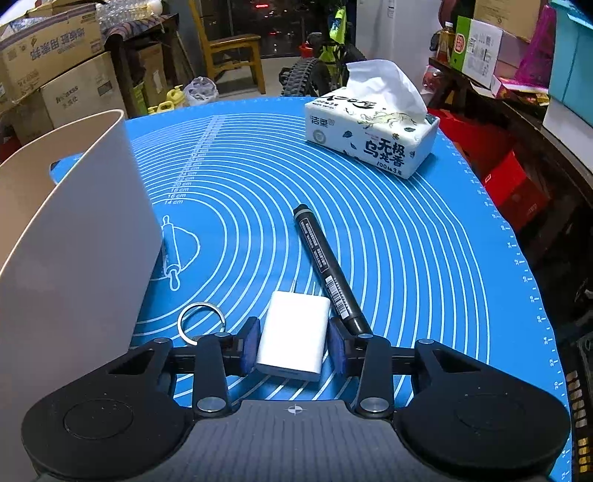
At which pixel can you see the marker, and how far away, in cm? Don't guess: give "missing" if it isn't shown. (326, 261), 19cm
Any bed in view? No.
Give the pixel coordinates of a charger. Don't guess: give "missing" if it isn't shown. (294, 336)
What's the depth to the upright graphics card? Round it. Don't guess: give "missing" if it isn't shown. missing
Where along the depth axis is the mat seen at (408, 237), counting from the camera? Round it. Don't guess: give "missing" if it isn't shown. ~21cm.
